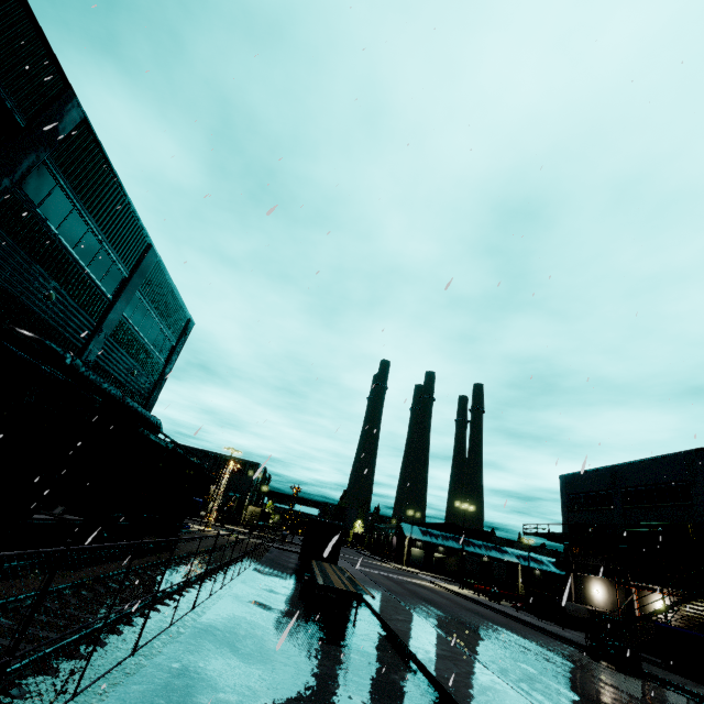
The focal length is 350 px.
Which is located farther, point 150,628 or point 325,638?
point 325,638

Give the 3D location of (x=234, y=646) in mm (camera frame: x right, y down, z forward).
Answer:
(-3118, 7830, 9367)

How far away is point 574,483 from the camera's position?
41.4 metres

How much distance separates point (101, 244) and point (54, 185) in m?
3.39

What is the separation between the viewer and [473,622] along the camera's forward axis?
2256 cm

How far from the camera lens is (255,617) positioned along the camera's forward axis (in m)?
12.1

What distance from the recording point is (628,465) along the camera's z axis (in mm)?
34906

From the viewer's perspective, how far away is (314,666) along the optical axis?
31.7 feet

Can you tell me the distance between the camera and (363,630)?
579 inches

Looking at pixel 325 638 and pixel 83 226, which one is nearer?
pixel 325 638

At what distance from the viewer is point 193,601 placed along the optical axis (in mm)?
11461

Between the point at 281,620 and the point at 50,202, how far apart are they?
1814cm

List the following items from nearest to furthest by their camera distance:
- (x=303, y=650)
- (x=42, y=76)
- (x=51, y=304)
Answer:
1. (x=303, y=650)
2. (x=42, y=76)
3. (x=51, y=304)

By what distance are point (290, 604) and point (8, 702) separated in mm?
13709

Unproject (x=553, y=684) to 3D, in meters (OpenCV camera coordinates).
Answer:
(7.22, 11.90, 12.59)

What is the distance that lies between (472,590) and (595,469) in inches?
902

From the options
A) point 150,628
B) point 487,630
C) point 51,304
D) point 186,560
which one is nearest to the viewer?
point 150,628

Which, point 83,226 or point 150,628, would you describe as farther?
point 83,226

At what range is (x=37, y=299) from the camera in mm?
13938

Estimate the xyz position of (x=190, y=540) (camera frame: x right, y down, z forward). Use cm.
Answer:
(-1240, 1452, 2709)

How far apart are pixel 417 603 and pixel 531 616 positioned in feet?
54.7

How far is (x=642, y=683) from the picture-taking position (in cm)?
1625

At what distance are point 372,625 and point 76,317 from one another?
19.5 m
